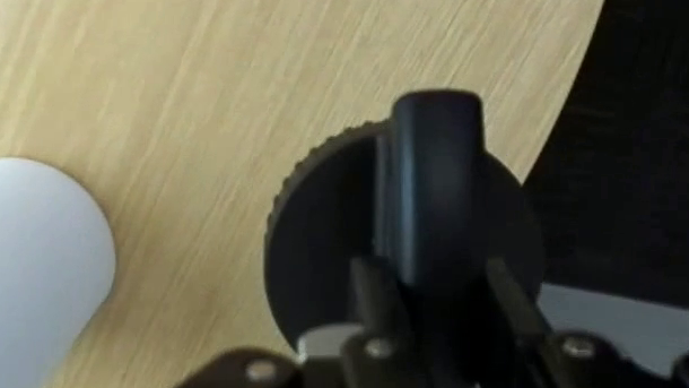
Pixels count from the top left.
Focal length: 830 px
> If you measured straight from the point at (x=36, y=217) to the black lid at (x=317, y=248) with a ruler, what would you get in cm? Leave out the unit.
17.3
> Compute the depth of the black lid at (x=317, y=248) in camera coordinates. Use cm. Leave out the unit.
21.5
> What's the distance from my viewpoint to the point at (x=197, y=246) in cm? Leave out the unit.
38.9
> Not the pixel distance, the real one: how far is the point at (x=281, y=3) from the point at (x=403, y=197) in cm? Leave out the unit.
20.2
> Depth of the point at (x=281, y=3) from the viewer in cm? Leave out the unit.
35.3
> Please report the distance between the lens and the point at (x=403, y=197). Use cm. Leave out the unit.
17.2
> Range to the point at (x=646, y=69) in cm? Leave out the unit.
111.8
